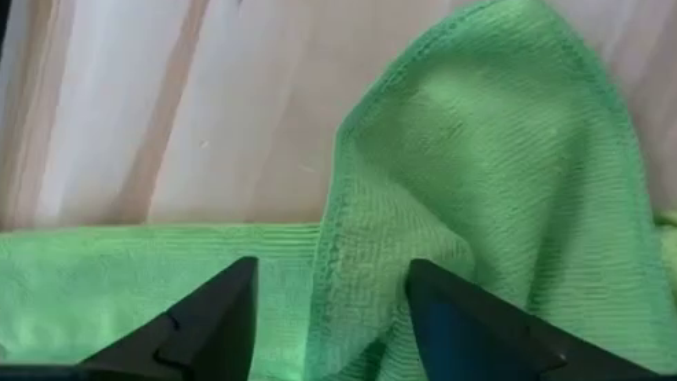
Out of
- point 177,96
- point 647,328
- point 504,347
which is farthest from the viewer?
point 177,96

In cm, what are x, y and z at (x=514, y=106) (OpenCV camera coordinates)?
(5.2, -2.5, 13.9)

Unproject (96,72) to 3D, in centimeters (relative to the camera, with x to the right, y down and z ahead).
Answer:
(-10.0, -4.9, 17.7)

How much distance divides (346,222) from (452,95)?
0.173 ft

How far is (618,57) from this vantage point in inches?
5.64

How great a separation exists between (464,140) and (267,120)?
0.071 meters

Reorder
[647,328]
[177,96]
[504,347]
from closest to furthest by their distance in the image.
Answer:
1. [504,347]
2. [647,328]
3. [177,96]

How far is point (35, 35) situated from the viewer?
180 mm

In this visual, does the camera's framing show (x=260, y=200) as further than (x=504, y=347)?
Yes

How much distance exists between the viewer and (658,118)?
14.3 centimetres

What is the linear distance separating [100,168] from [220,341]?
0.145m

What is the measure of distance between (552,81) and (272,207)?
10.2cm

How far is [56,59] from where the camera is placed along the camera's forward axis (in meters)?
0.180

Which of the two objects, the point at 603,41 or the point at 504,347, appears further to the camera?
the point at 603,41

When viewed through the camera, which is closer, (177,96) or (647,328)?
(647,328)

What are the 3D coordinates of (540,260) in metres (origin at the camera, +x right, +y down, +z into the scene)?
(0.063, 0.022, 0.144)

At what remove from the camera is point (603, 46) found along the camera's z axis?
14.3 centimetres

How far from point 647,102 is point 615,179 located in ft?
0.088

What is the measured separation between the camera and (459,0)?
149 millimetres

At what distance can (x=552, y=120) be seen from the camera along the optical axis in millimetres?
137

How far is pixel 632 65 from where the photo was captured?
5.62 inches

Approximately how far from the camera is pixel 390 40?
0.155 m

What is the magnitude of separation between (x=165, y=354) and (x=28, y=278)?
0.157 m
